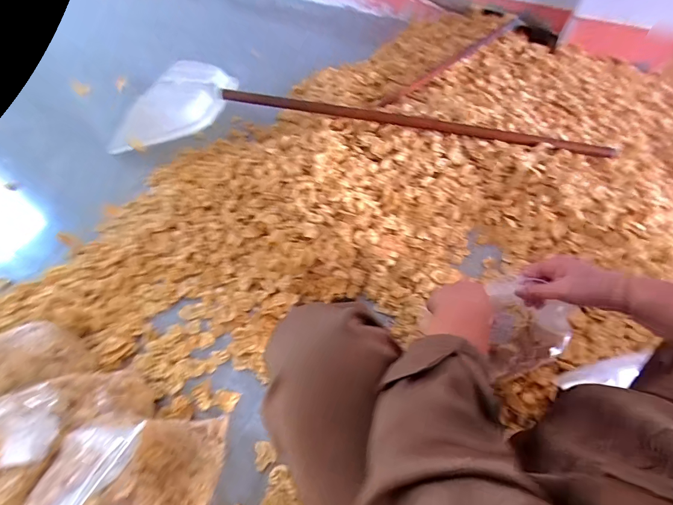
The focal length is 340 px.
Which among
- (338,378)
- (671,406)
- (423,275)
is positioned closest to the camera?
(671,406)

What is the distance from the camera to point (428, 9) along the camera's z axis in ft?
5.59

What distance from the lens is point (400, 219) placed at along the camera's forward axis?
100.2 centimetres

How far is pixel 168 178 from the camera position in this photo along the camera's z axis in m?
1.08

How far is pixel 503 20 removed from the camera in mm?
1609

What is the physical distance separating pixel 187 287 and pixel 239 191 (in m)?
0.31

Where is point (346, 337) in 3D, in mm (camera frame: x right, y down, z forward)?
(9, 83, 326)

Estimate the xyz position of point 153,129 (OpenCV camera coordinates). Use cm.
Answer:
(-64.6, -43.6, 119.1)

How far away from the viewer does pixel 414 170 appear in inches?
41.04

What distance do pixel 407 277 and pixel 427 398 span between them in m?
0.63

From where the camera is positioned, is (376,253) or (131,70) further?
(131,70)

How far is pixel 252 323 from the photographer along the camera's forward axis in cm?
81.9

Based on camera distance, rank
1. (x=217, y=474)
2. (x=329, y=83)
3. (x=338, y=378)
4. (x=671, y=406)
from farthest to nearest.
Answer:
(x=329, y=83)
(x=217, y=474)
(x=338, y=378)
(x=671, y=406)

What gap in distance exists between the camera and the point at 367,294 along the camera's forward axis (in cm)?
86.1

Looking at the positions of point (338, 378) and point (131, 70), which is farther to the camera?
point (131, 70)

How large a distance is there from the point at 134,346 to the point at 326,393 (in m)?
0.68

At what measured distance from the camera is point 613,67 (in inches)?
59.67

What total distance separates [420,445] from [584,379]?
2.272 feet

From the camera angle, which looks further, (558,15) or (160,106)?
(558,15)

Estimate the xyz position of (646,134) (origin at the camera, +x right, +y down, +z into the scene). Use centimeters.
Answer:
(112.2, -42.9, 121.7)

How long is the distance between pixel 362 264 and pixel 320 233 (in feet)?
0.46

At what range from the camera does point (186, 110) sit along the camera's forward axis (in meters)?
1.15

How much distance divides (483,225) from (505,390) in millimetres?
463
